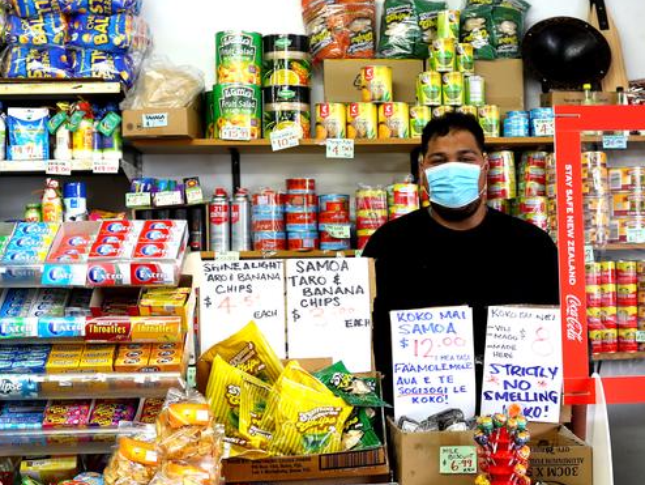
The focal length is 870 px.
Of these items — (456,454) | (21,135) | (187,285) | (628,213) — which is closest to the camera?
(456,454)

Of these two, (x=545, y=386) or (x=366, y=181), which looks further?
(x=366, y=181)

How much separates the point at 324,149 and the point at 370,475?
2838 mm

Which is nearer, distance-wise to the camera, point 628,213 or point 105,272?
point 105,272

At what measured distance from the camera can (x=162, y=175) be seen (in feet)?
15.8

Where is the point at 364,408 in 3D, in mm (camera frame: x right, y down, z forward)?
(102, 399, 2089)

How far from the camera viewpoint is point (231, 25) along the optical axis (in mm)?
4877

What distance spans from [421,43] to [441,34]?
0.57 ft

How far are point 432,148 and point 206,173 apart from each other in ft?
6.77

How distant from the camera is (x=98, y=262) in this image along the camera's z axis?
2175 millimetres

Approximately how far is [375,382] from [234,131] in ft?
7.78

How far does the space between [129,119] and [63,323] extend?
2.17 m

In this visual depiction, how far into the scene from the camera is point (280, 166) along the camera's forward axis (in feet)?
15.8

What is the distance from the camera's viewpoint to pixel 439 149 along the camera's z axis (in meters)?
2.98

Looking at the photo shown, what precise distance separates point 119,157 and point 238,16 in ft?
3.93

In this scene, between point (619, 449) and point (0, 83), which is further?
point (0, 83)

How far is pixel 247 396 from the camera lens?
208 cm

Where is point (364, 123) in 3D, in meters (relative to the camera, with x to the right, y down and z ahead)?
(0.21, -0.59, 4.37)

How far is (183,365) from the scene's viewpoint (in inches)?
85.0

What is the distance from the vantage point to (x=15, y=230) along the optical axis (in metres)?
2.34

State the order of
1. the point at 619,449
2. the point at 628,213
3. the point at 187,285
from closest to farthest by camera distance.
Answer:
the point at 187,285
the point at 628,213
the point at 619,449

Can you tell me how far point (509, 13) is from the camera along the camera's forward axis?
475 cm

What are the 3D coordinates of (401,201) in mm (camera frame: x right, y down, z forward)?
(391, -200, 4304)
